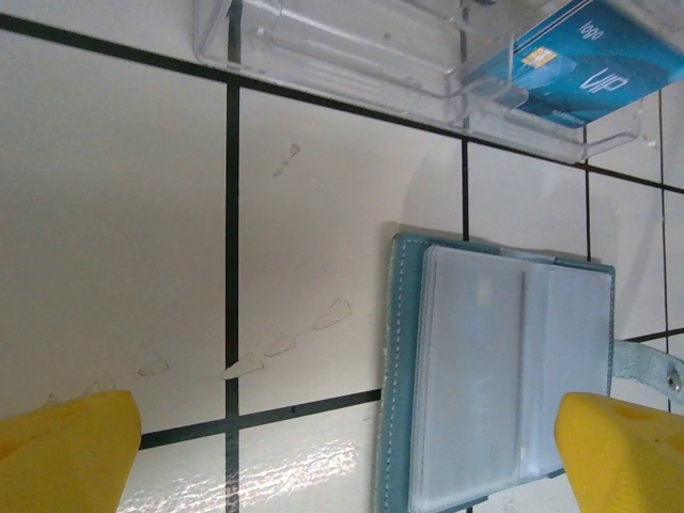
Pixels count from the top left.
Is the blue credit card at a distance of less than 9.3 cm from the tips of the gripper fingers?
No.
